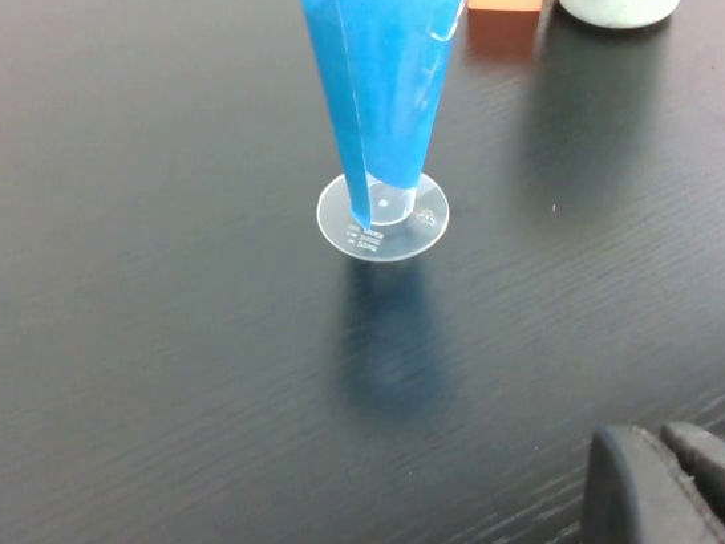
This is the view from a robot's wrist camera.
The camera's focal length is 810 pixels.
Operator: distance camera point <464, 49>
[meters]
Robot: 0.399
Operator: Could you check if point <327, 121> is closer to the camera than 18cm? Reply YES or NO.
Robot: NO
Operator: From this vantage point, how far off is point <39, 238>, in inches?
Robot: 12.6
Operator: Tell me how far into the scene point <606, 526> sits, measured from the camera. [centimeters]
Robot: 10.7
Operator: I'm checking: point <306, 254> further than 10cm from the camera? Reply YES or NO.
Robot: YES
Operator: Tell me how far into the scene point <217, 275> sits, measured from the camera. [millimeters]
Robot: 305
